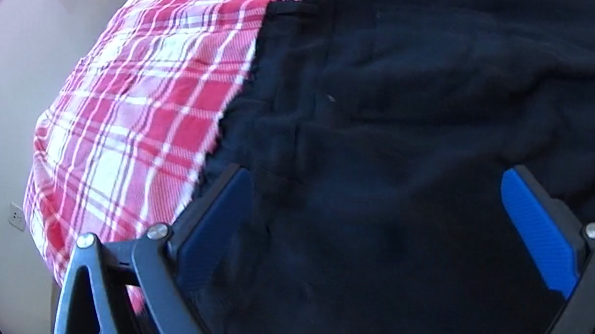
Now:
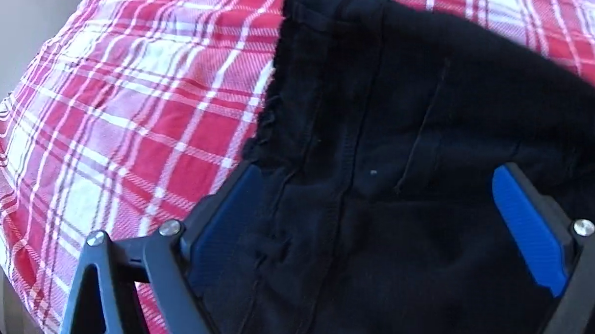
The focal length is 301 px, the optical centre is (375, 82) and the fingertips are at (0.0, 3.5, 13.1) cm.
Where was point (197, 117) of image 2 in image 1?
[200, 86]
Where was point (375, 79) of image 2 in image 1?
[330, 41]
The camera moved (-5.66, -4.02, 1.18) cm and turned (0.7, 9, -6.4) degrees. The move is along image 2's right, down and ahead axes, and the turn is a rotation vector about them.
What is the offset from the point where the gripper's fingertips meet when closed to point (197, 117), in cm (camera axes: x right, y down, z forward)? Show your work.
Match in image 1: (200, 86)
Lens distortion: too large to triangulate
Estimated depth ≈ 19.8 cm
Right of the camera ≈ -13.4 cm
Down from the camera ≈ 2.6 cm
From the fingertips = (right, down, depth) - fingertips = (-13.4, 2.6, 19.8) - (0.0, 3.5, 13.1) = (-13.4, -0.9, 6.7) cm
Between the fingers? no
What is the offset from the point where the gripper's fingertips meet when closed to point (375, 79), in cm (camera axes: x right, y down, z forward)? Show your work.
Match in image 1: (330, 41)
Lens distortion: small
With the camera's turn undone = (330, 41) rotated by (-0.7, -9, 6.4) degrees = (285, 36)
Parallax in x = 285 - 375 = -90 px
Pixels from centre = 285 - 375 = -90 px
Depth = (focal length × move right - pixels from centre × move ahead) / parallax = (301 × (-5.66) - (-90) × 1.18) / (-90) = (-1703.66 - (-106.2)) / (-90) = -1597.46 / (-90) = 17.7 cm
Right of the camera = (x - centre x) × depth / focal length = (375 - 375) × 17.7 / 301 = 0.0 cm
Down from the camera = (y - centre y) × depth / focal length = (79 - 82) × 17.7 / 301 = -0.2 cm
From the fingertips = (right, down, depth) - fingertips = (0.0, -0.2, 17.7) - (0.0, 3.5, 13.1) = (0.0, -3.7, 4.6) cm
Between the fingers? no
